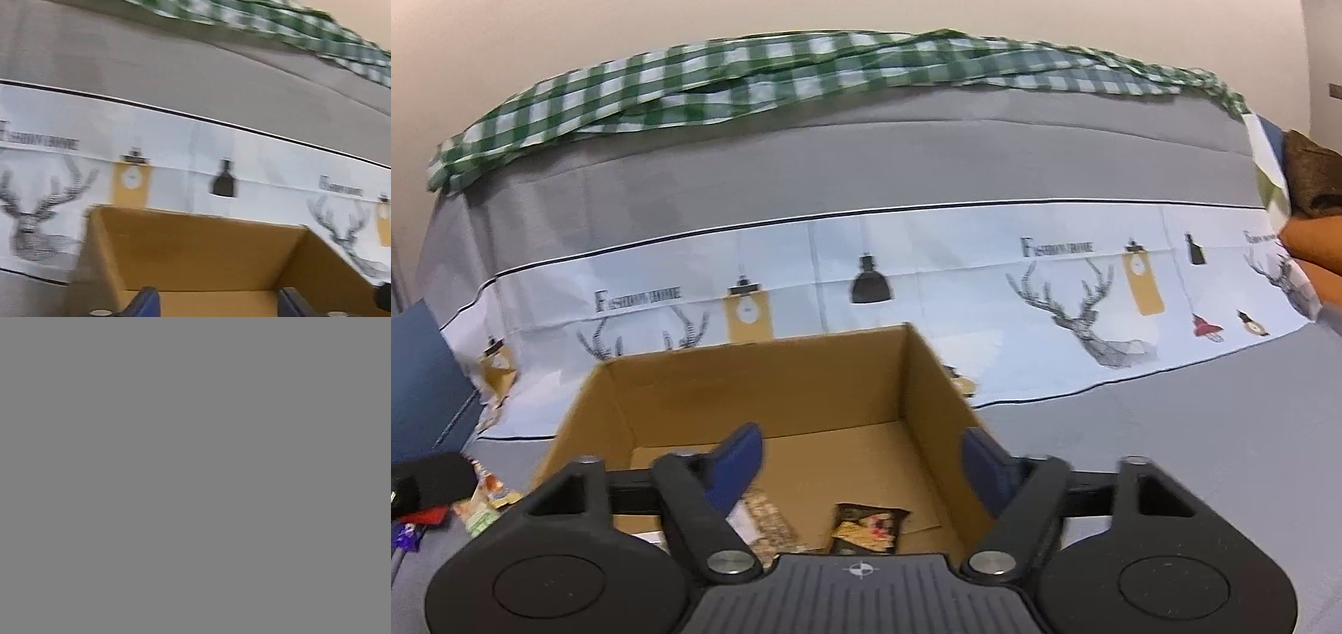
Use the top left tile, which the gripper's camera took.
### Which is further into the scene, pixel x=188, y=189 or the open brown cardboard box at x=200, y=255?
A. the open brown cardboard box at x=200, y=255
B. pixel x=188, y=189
B

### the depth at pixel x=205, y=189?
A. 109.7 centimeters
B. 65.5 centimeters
B

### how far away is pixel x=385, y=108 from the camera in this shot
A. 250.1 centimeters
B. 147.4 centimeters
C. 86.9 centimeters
C

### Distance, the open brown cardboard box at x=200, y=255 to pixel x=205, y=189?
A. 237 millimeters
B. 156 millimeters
A

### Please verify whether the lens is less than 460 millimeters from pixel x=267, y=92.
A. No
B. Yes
A

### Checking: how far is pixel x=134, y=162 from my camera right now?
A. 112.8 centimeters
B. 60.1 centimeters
B

